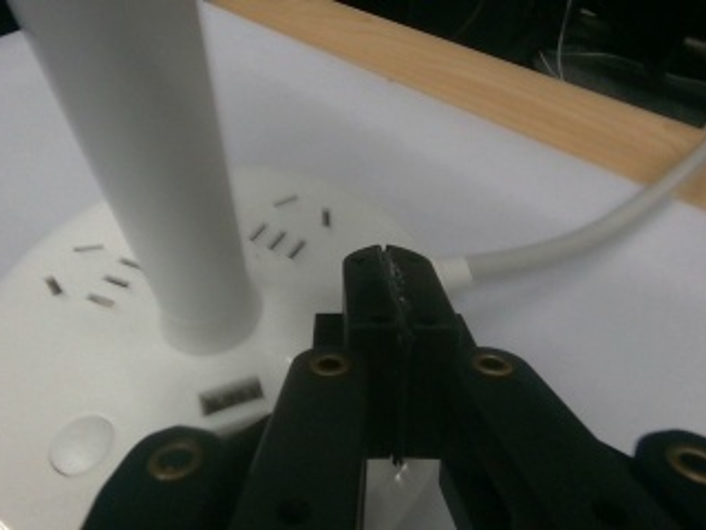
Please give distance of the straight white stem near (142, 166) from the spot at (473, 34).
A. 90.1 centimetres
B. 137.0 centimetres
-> B. 137.0 centimetres
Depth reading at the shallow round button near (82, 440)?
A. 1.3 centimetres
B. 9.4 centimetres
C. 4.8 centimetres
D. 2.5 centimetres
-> B. 9.4 centimetres
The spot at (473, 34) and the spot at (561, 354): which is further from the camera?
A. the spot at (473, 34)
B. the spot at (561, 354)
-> A. the spot at (473, 34)
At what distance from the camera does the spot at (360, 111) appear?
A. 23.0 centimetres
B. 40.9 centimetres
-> A. 23.0 centimetres
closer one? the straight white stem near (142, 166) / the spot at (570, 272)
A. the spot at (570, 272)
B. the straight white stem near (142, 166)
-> B. the straight white stem near (142, 166)
